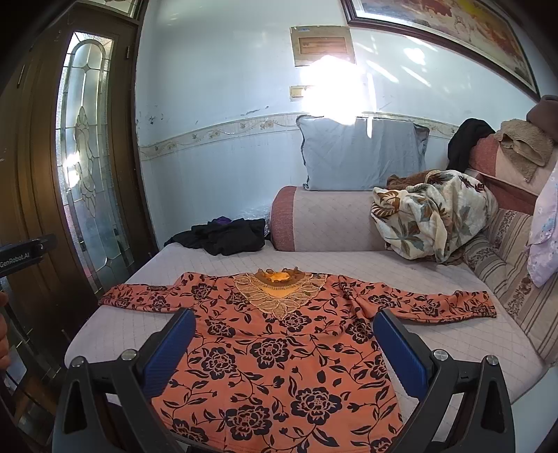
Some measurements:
Let me know the depth of pixel (245, 358). Tell me briefly. The camera's distance to pixel (245, 358) comes out to 14.8 inches.
Checking: how far is pixel (294, 363) from my camera right now? Tell me briefly. The camera's distance to pixel (294, 363) comes out to 14.2 inches.
camera to pixel (232, 162) distance pls
Tell me briefly. In camera coordinates, pixel (232, 162) has a depth of 42.3 inches.
Estimate the camera's range to pixel (404, 202). Tell me briefly. From the lens, pixel (404, 202) is about 25.9 inches away.
Find the depth of pixel (436, 301). Tell me briefly. The distance from the camera to pixel (436, 301) is 17.6 inches.
